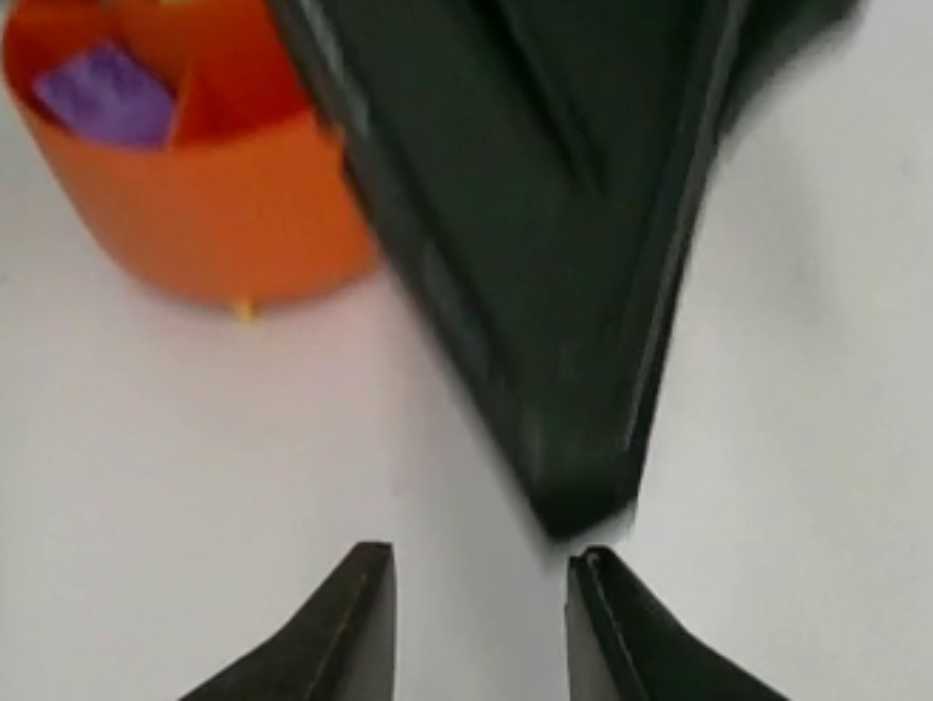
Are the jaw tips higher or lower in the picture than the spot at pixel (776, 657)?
In the picture, the jaw tips appear higher than the spot at pixel (776, 657).

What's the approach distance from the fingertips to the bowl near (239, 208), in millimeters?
About 209 millimeters along the axis.

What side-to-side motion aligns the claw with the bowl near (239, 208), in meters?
0.080 meters to the left, roughly.

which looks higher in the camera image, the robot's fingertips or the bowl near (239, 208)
In the camera image, the bowl near (239, 208) appears higher than the robot's fingertips.

